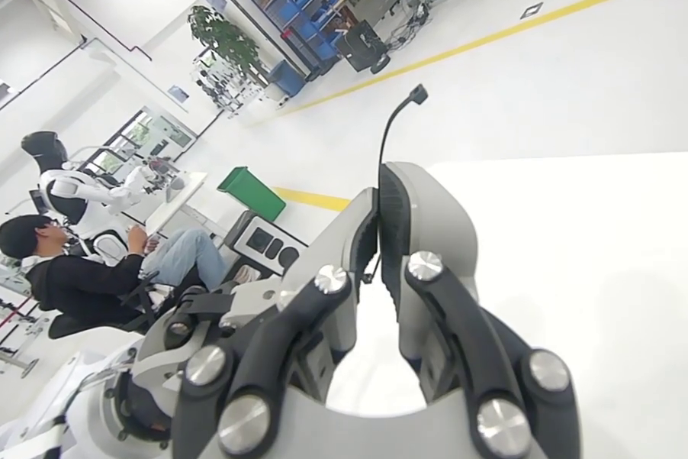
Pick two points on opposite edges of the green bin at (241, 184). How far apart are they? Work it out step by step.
Real size: about 47.6 cm
Edges: (228, 175), (278, 214)
Size in the image = sqrt((278 - 228)^2 + (214 - 175)^2) = 63 px
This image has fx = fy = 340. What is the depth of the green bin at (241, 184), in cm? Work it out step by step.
Depth = focal length * real size / size in the image = 340 * 47.6 / 63 = 256.9 cm
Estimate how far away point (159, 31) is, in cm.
617.6
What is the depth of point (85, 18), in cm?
570.1
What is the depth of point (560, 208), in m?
0.370
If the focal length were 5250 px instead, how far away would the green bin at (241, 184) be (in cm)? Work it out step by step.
Depth = focal length * real size / size in the image = 5250 * 47.6 / 63 = 3966.7 cm
